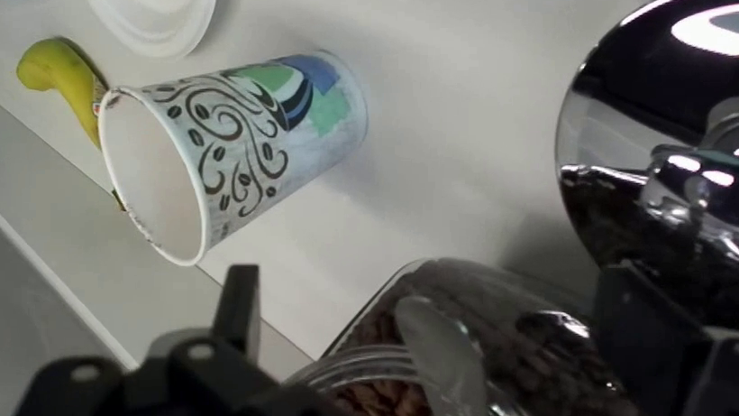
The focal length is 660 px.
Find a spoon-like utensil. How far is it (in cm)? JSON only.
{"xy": [442, 355], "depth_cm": 18.9}
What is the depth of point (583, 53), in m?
0.242
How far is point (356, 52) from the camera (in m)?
0.329
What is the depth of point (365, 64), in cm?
32.8
